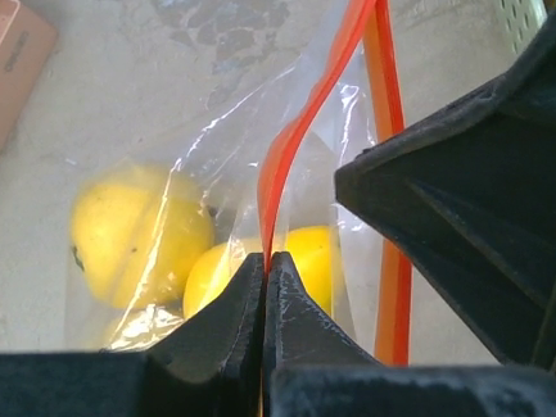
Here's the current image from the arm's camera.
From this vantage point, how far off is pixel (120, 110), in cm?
Depth: 35.6 centimetres.
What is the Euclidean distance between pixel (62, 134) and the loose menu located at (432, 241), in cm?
I can't tell, because I don't see any loose menu.
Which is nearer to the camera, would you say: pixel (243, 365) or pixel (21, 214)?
That would be pixel (243, 365).
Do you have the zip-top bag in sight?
Yes
